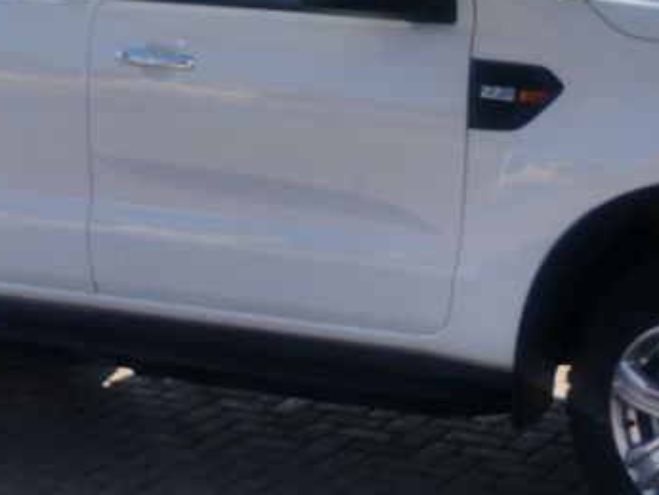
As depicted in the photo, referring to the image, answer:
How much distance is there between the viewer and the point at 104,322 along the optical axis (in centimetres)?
568

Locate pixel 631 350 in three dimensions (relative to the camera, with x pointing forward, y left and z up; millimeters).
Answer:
(4773, -786, -269)

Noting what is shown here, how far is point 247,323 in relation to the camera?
5.38 m

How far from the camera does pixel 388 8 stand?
4.98 meters

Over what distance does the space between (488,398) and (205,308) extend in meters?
0.94

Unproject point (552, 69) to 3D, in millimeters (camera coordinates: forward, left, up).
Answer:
(4808, -588, 467)

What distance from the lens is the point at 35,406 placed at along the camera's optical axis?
6654 millimetres

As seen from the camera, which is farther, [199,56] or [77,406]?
[77,406]

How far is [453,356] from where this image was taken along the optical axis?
16.5 feet

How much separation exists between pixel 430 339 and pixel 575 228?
1.82ft

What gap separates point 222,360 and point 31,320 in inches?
30.2

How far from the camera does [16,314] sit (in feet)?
19.2

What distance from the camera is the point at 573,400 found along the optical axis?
4.94m

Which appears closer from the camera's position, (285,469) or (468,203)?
(468,203)

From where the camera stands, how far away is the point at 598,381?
4.84m

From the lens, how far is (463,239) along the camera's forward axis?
16.2 feet

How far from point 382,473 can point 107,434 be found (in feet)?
3.37

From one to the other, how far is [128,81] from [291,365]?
976 mm

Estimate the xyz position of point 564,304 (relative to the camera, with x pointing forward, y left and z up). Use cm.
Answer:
(490, -63, -15)

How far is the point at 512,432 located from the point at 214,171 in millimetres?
1551
